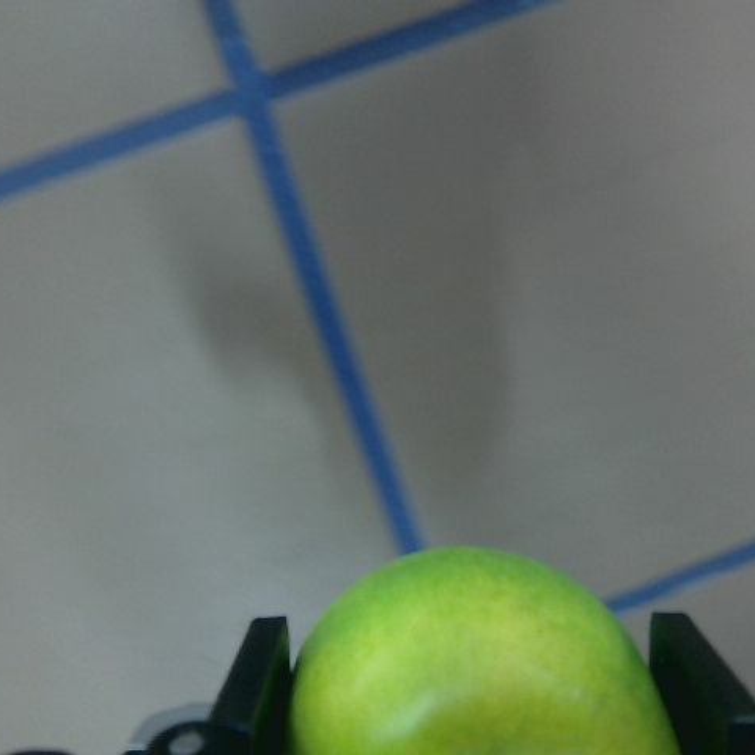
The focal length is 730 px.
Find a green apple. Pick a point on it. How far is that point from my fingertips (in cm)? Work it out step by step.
Where the fingertips would meet: pixel (466, 642), depth ~ 16.0 cm
Green apple: pixel (460, 651), depth ~ 13.8 cm
Forward = object depth - fingertip depth = 13.8 - 16.0 = -2.2 cm
Right of the fingertips ~ -0.3 cm
Down from the fingertips ~ -0.6 cm
Distance = sqrt(forward**2 + right**2 + down**2) = sqrt((-2.2)**2 + (-0.3)**2 + (-0.6)**2) = 2.3 cm
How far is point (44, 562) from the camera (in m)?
0.268
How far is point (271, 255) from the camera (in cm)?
25.8
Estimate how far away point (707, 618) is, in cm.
31.4
